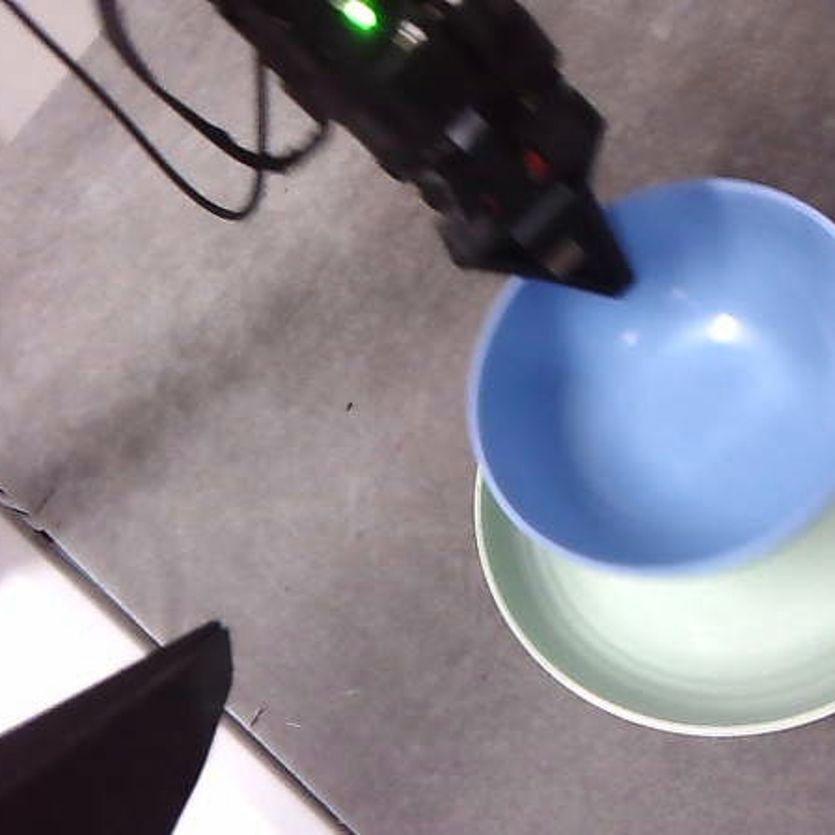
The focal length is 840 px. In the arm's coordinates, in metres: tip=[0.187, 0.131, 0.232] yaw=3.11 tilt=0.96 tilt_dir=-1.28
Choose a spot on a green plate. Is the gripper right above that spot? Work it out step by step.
Green plate: pixel (724, 653)
Where the gripper would land: (788, 807)
Gap right in the picture ≈ -0.014 m
Gap up in the picture ≈ 0.052 m
Picture right, in the arm's axes = (cos(yaw), sin(yaw)) = (cos(3.11), sin(3.11)) = (-1.000, 0.032)
Picture up, in the arm's axes = (-sin(yaw), cos(yaw)) = (-0.032, -1.000)
Move = gap right × picture right + gap up × picture up = -0.014 × (-1.000, 0.032) + 0.052 × (-0.032, -1.000) = (0.012, -0.052) m
New position = tip + move = (0.187, 0.131) + (0.012, -0.052) = (0.199, 0.079) m
Length of the move = √(0.012² + (-0.052)²) = 0.053 m
Lined up (within 0.02 m)? 0.053 ≥ 0.02, so no
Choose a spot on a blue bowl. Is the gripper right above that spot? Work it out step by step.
Blue bowl: pixel (666, 429)
Where the gripper would land: (788, 807)
Gap right in the picture ≈ -0.020 m
Gap up in the picture ≈ 0.132 m
Picture right, in the arm's axes = (cos(yaw), sin(yaw)) = (cos(3.11), sin(3.11)) = (-1.000, 0.032)
Picture up, in the arm's axes = (-sin(yaw), cos(yaw)) = (-0.032, -1.000)
Move = gap right × picture right + gap up × picture up = -0.020 × (-1.000, 0.032) + 0.132 × (-0.032, -1.000) = (0.016, -0.133) m
New position = tip + move = (0.187, 0.131) + (0.016, -0.133) = (0.203, -0.002) m
Length of the move = √(0.016² + (-0.133)²) = 0.134 m
Lined up (within 0.02 m)? 0.134 ≥ 0.02, so no
